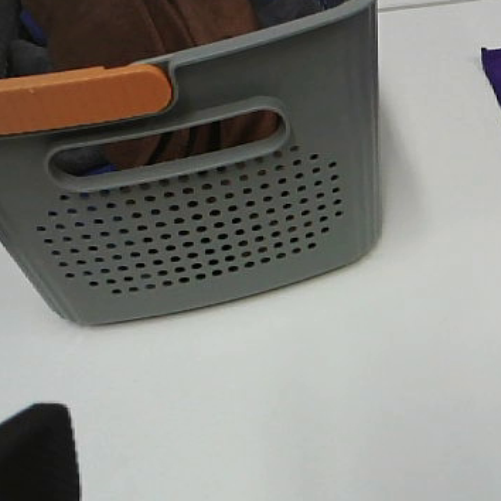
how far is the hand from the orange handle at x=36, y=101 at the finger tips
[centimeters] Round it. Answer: roughly 26 centimetres
